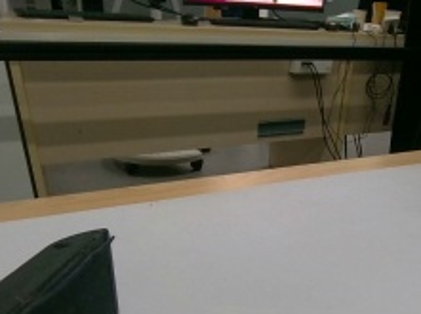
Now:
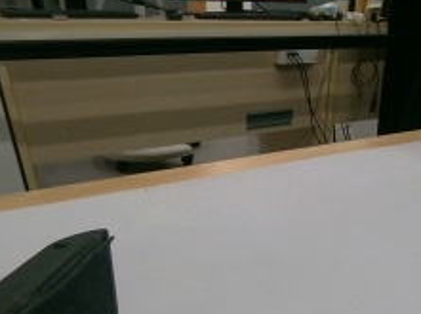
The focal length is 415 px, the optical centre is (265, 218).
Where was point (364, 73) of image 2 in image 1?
[379, 84]
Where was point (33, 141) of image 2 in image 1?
[43, 142]
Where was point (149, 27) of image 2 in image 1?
[164, 32]
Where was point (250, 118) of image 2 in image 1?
[261, 127]
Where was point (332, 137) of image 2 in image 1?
[343, 149]
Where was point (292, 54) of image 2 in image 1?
[307, 63]
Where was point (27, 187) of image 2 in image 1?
[35, 187]
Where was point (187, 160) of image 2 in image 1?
[196, 166]
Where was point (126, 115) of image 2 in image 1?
[137, 118]
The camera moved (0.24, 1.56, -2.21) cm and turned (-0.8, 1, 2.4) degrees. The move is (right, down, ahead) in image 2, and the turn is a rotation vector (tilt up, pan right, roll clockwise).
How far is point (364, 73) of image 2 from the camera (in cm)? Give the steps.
In image 1: (379, 84)
Lens distortion: small
Corrected for the turn = (379, 84) rotated by (0.8, -1, -2.4) degrees = (366, 74)
Parallax in x = 366 - 364 = 2 px, too small to triangulate
Depth ≈ 174.5 cm
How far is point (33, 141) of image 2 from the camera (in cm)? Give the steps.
In image 1: (43, 142)
Lens distortion: small
Corrected for the turn = (43, 142) rotated by (0.8, -1, -2.4) degrees = (30, 145)
Parallax in y = 145 - 141 = 4 px, too small to triangulate
Depth ≈ 130.3 cm
